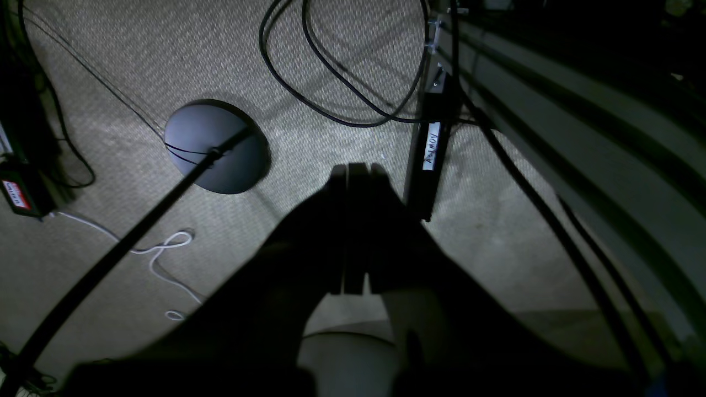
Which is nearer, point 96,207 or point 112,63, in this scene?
point 112,63

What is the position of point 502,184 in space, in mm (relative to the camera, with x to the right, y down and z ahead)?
(346, -42, 723)

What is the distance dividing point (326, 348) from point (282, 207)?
0.701 meters

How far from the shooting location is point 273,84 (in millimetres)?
642

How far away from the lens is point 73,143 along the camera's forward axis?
0.791 meters

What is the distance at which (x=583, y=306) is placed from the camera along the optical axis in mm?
950

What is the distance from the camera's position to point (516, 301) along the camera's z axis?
3.167 ft

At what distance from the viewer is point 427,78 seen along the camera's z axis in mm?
585

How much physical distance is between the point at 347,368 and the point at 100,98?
1.148 m

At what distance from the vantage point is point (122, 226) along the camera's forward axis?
0.966 metres

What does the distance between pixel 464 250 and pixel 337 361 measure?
27.35 inches

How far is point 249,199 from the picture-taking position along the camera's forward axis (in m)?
0.842

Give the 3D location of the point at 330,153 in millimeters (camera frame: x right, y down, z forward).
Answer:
(-69, -117, 723)

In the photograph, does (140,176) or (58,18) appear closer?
(58,18)

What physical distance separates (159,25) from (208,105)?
6.66 inches

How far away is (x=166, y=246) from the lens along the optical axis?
3.301 feet

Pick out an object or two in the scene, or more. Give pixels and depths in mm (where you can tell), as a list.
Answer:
- white cord [163, 247]
- white label [431, 160]: 688 mm
- round black disc [217, 146]: 724 mm
